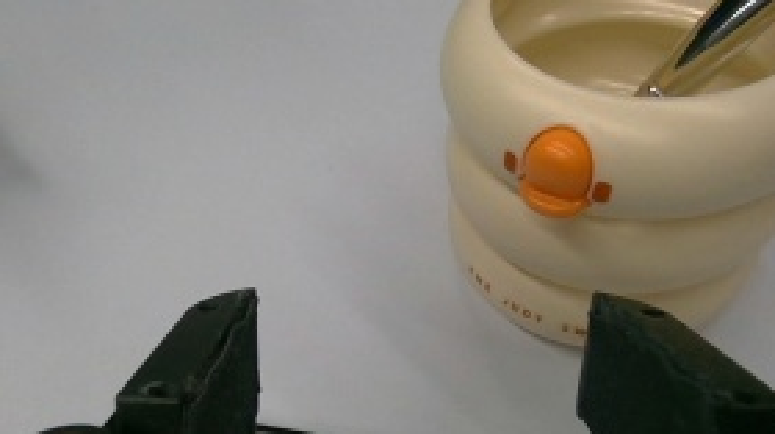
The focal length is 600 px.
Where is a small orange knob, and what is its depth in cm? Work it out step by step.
Position in the image: (560, 167)
Opposite edges: (554, 128), (554, 217)
Apparent size = 217 - 128 = 89 px
True size: about 2.1 cm
Distance = focal length * true size / apparent size = 600 * 2.1 / 89 = 14.2 cm
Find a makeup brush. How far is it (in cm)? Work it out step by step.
Position in the image: (748, 17)
Opposite edges: (721, 1), (752, 36)
Apparent size = sqrt((752 - 721)^2 + (36 - 1)^2) = 47 px
True size: about 1.2 cm
Distance = focal length * true size / apparent size = 600 * 1.2 / 47 = 15.3 cm
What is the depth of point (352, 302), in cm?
23.0
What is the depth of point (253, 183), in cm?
27.7
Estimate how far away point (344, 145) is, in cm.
28.0
